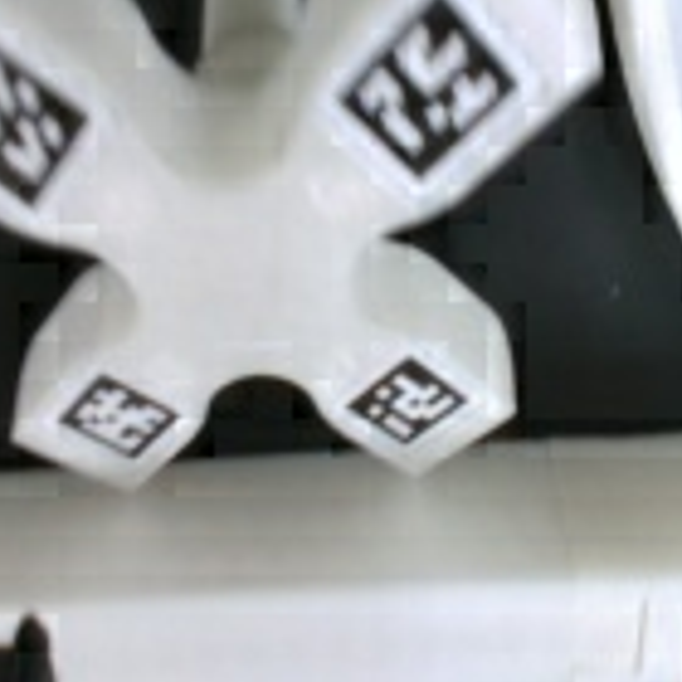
Tell me the distance from the viewpoint to pixel (85, 338).
[A] 1611 millimeters
[B] 343 millimeters
[C] 158 millimeters
[D] 744 millimeters
C
At what distance from the camera does pixel (387, 440) appear?
[A] 124 millimeters
[B] 179 millimeters
[C] 86 millimeters
B
Okay, pixel (104, 36) versus pixel (509, 294): which one's closer to the camera?
[A] pixel (104, 36)
[B] pixel (509, 294)
A
Need depth of pixel (474, 664) from the camera.
[A] 639 millimeters
[B] 182 millimeters
[C] 341 millimeters
B
If I'm looking through this camera, how far away is pixel (12, 440)?
[A] 101 millimeters
[B] 196 millimeters
B
Say the depth of pixel (382, 562).
[A] 291 millimeters
[B] 178 millimeters
B
I'd like to know the distance between pixel (509, 294) and pixel (85, 338).
[A] 96 millimeters
[B] 58 millimeters
A
